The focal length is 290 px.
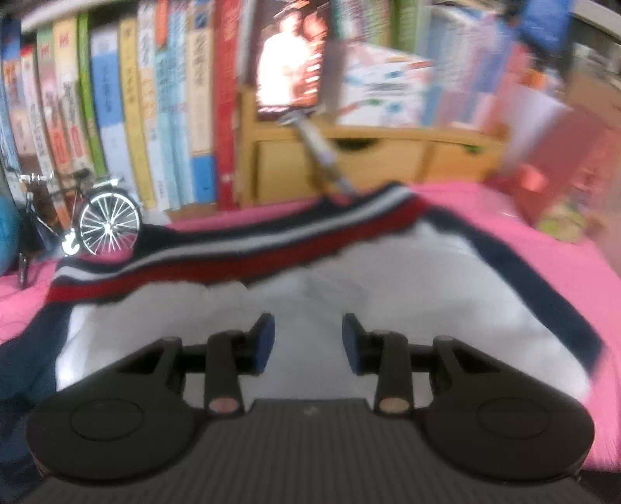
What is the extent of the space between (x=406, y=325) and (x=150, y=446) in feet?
0.541

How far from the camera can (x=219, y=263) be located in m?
0.194

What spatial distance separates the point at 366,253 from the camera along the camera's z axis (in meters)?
0.212

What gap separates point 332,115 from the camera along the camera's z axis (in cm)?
28.9

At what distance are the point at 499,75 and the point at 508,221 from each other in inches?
10.99

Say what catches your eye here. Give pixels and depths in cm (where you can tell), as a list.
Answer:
- small model bicycle [89, 217]: 20.9 cm
- white garment [330, 310]
- pink cover [563, 264]

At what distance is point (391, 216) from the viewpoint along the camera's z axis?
0.235 metres

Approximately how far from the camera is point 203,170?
28.4 cm

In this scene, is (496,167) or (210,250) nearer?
(210,250)

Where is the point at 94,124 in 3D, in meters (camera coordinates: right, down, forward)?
(-0.205, -0.120, 0.198)

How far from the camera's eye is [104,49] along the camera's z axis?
0.161 m

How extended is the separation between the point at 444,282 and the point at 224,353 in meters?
0.174

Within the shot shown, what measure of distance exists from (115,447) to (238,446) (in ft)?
0.091

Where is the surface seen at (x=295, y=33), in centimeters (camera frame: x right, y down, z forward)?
(-1.6, -22.1, 23.4)

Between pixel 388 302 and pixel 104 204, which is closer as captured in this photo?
pixel 388 302

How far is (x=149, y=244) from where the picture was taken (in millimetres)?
195

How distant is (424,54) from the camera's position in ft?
1.012
